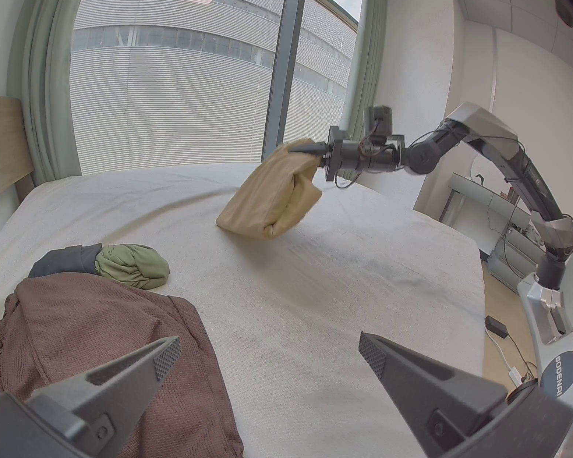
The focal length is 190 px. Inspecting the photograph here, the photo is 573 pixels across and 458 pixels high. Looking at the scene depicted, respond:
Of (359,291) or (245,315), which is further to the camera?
(359,291)

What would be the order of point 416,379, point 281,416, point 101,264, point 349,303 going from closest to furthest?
point 416,379
point 281,416
point 101,264
point 349,303

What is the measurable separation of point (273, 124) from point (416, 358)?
162.9 centimetres

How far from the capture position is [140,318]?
6.47 inches

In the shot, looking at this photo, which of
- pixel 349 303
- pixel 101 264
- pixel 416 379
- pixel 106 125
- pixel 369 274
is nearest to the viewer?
pixel 416 379

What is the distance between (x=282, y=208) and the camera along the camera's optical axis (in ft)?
1.051

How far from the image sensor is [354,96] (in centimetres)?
160.5

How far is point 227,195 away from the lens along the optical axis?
645 millimetres

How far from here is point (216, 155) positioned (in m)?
1.288

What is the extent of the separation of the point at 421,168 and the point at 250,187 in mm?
347

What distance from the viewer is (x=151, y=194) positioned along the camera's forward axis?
558 millimetres

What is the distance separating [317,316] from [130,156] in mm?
1282

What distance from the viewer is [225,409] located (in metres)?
0.137

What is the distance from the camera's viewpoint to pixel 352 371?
20.6cm

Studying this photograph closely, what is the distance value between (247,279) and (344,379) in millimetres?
220

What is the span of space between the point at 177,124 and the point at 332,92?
1396 millimetres

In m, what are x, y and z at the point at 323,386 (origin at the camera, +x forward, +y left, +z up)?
(0.184, -0.050, -0.188)

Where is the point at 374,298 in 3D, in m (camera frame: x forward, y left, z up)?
(0.343, -0.175, -0.134)

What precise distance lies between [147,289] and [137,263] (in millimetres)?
45

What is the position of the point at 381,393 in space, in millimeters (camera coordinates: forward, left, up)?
(179, -128, -205)

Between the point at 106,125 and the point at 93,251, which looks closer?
the point at 93,251

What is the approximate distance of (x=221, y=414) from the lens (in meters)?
0.130

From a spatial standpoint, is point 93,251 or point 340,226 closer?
point 93,251
